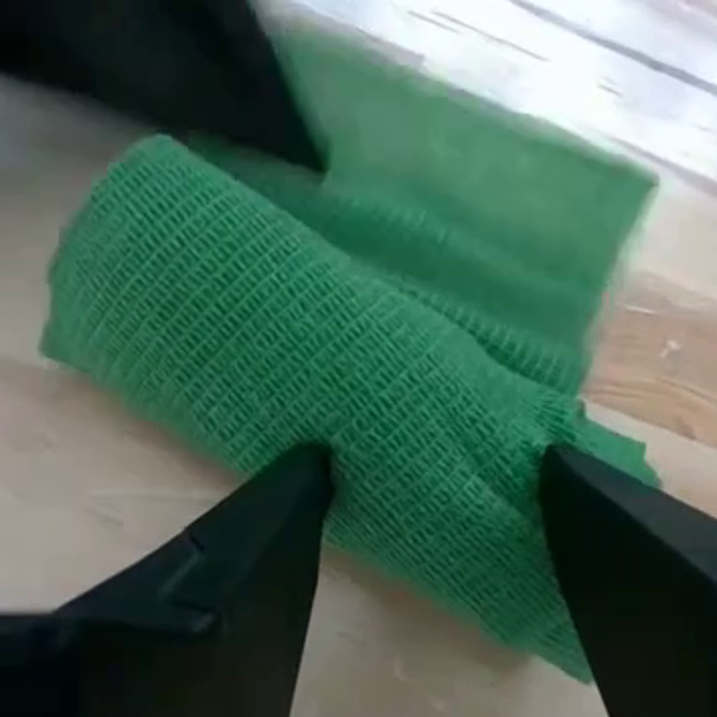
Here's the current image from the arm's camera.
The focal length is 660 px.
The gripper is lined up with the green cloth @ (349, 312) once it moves 1.6 cm to the left and 2.4 cm up.
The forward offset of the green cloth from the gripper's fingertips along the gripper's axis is 1.2 cm.
